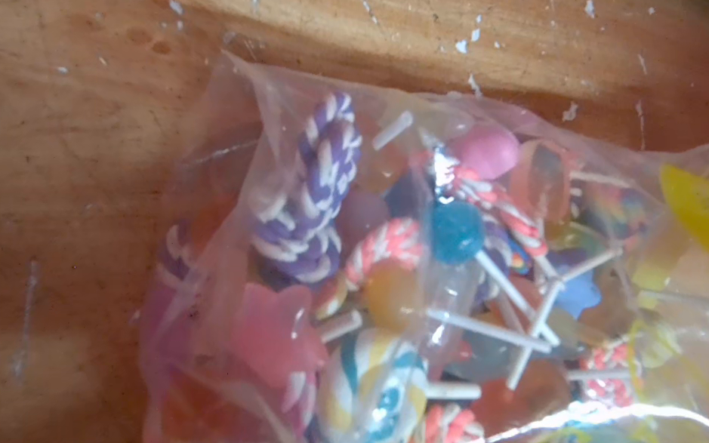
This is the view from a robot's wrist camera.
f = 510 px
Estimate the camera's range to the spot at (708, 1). About 277 millimeters
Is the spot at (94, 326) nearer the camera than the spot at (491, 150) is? Yes
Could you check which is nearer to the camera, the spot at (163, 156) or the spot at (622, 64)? The spot at (163, 156)
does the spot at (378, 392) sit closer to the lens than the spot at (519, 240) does Yes
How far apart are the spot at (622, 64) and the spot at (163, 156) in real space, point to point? About 203 millimeters
